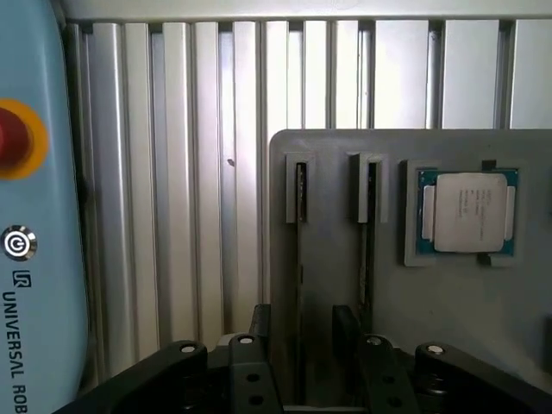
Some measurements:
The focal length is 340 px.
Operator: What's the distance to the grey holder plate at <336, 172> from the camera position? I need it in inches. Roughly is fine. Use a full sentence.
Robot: The grey holder plate at <336, 172> appears at a camera distance of 8 inches.
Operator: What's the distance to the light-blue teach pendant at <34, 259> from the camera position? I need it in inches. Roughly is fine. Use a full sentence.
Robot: The light-blue teach pendant at <34, 259> appears at a camera distance of 6 inches.
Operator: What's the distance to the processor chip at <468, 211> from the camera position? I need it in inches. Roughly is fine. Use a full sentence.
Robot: The processor chip at <468, 211> appears at a camera distance of 7 inches.
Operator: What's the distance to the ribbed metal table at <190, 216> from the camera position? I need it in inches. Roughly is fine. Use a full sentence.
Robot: The ribbed metal table at <190, 216> appears at a camera distance of 8 inches.
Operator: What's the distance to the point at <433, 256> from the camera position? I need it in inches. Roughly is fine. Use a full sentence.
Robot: The point at <433, 256> appears at a camera distance of 7 inches.
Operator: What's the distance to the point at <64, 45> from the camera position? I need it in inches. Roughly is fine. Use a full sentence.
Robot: The point at <64, 45> appears at a camera distance of 8 inches.
